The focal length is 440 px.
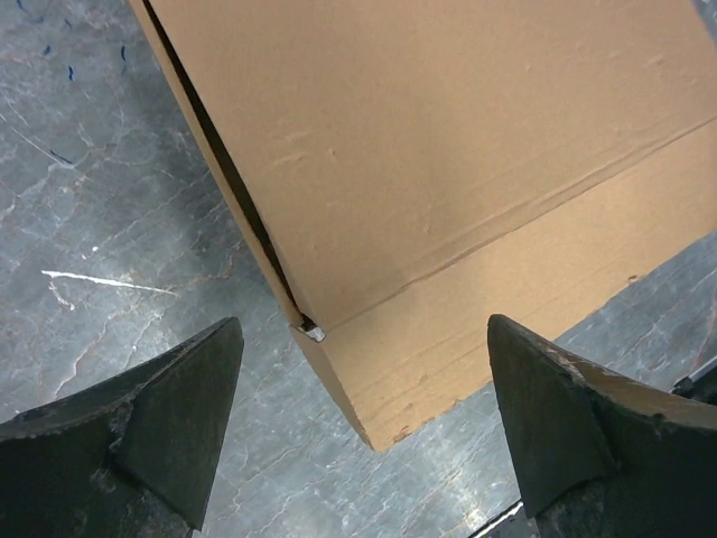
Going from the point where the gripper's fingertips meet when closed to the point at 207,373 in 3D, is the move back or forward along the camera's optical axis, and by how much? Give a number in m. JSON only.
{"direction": "back", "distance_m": 0.032}

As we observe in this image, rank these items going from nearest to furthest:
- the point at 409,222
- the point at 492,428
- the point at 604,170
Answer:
the point at 409,222 < the point at 604,170 < the point at 492,428

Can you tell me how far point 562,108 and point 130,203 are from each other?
22.7 cm

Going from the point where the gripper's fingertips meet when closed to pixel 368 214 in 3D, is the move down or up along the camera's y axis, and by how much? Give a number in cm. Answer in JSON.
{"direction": "up", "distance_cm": 4.1}

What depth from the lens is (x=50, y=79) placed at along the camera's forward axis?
21.9 cm

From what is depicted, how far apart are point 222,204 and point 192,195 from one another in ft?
0.056

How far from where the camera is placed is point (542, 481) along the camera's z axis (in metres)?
0.102

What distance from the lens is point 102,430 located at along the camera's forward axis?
7.1 centimetres

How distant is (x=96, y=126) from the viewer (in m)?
0.229

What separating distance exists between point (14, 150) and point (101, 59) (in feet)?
0.209

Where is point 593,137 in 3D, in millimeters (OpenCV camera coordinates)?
(106, -61, 202)

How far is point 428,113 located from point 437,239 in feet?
0.177

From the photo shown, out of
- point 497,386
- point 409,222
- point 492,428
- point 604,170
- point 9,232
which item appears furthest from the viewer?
point 492,428

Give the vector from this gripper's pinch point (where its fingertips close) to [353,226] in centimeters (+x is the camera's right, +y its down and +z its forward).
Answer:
(-0.2, -3.6, 2.6)

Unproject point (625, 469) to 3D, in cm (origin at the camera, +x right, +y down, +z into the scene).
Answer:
(4.1, 3.2, 6.9)

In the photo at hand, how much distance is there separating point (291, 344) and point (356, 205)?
13.8cm

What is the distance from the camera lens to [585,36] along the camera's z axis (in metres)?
0.208

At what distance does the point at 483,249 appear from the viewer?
7.28 inches

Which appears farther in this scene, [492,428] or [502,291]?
[492,428]

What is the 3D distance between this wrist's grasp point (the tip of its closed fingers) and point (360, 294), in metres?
0.024

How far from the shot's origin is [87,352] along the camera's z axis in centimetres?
24.4

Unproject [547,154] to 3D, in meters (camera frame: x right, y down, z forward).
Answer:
(0.082, -0.051, 0.196)

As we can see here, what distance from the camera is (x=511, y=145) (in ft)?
0.628

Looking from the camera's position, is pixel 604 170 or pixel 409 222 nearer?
pixel 409 222

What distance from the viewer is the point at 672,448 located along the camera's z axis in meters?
0.058

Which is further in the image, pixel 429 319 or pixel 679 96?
pixel 679 96

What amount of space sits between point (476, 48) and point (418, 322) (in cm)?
12.7
